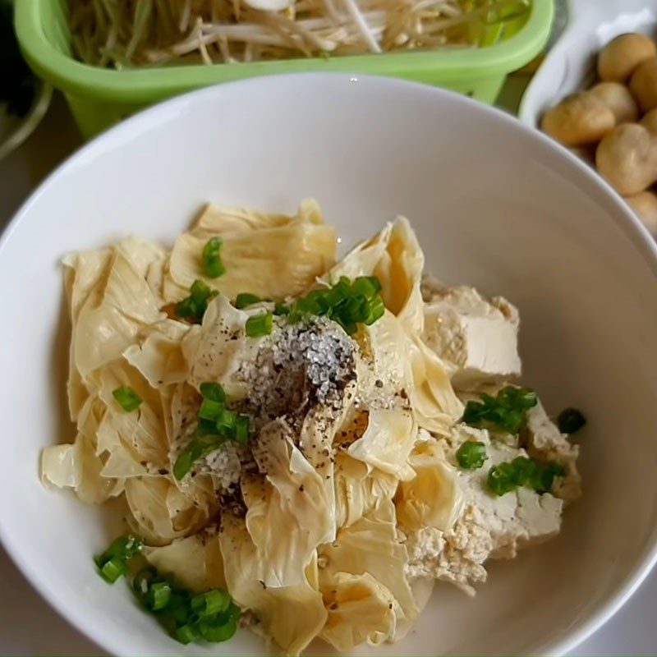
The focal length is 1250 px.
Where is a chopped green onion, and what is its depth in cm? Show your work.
Pixel: (343, 303)
Edges: (291, 309), (382, 298)
Apparent size = sqrt((382 - 291)^2 + (309 - 298)^2) = 92 px
True size: about 2.7 cm
Depth = focal length * true size / apparent size = 1250 * 2.7 / 92 = 36.7 cm
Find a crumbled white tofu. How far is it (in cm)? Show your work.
Pixel: (481, 520)
Edges: (434, 577), (526, 452)
Apparent size = sqrt((526 - 434)^2 + (577 - 452)^2) = 155 px
True size: about 4.6 cm
Depth = focal length * true size / apparent size = 1250 * 4.6 / 155 = 37.1 cm
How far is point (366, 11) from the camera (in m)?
0.445
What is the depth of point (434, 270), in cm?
43.1
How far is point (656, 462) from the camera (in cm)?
36.6
